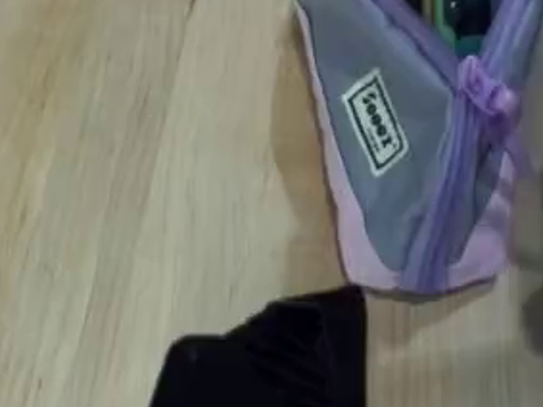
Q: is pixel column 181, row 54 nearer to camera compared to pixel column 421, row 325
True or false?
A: false
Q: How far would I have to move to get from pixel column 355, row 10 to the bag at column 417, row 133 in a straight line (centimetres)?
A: ~5.6 centimetres
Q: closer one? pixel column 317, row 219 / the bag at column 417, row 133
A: The bag at column 417, row 133 is nearer.
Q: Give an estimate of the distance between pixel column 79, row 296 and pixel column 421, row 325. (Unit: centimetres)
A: The distance is about 14.5 centimetres.
